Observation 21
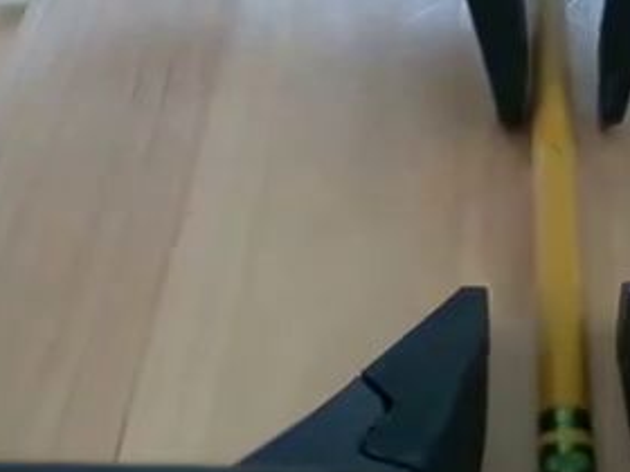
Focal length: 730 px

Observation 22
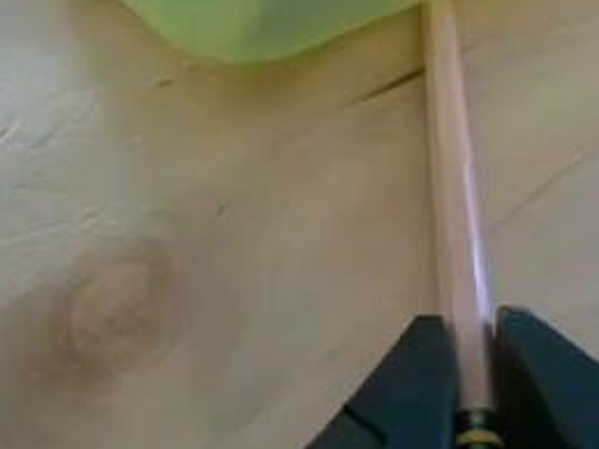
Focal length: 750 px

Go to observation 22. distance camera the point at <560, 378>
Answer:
Approx. 7.8 centimetres
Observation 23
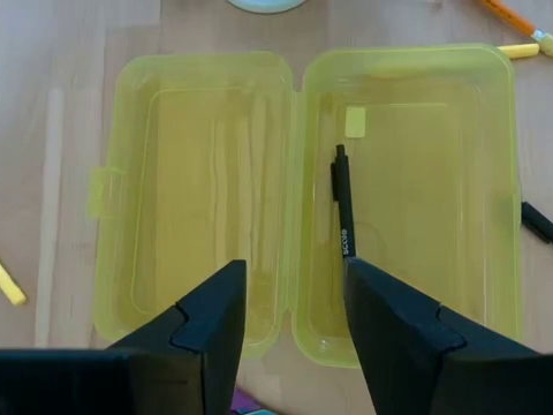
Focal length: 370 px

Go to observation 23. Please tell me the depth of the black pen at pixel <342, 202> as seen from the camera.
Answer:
Approx. 27.6 centimetres
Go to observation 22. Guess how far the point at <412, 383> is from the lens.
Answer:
Approx. 8.1 centimetres
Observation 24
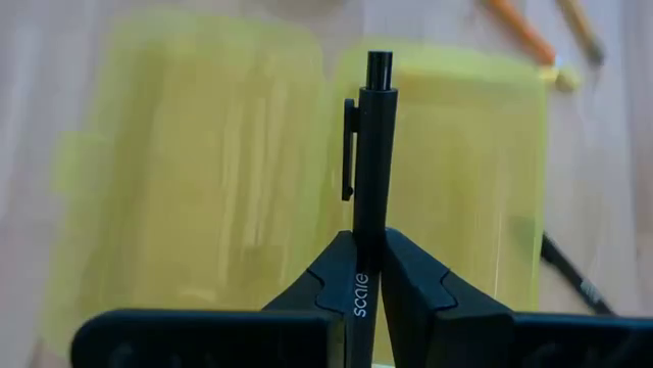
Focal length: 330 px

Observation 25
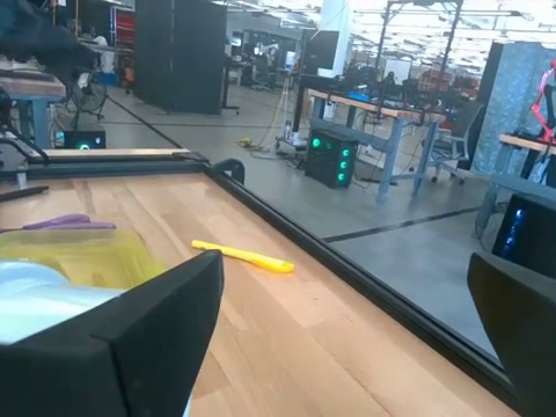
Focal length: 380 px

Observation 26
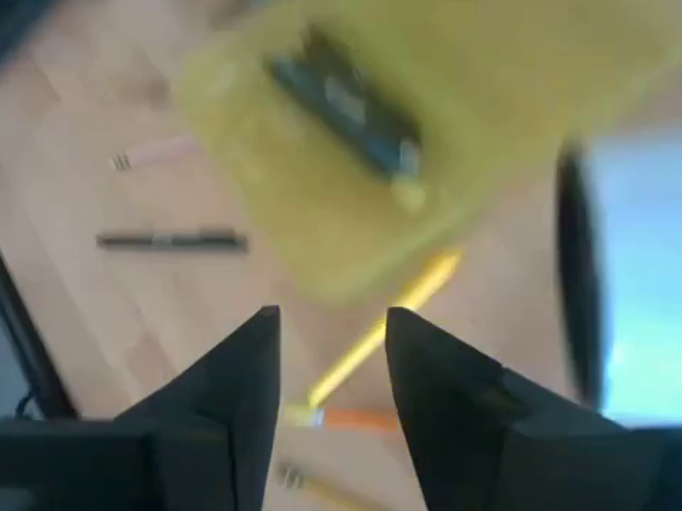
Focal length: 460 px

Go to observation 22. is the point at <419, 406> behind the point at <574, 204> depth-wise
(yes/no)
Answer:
No
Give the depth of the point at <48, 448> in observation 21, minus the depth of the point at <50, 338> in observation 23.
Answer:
-15.6 centimetres
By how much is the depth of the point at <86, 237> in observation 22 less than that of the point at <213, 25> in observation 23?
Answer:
18.5 centimetres
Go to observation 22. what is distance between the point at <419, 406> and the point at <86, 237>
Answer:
Approx. 7.1 centimetres
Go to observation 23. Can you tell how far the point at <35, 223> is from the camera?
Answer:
Approx. 28.9 centimetres
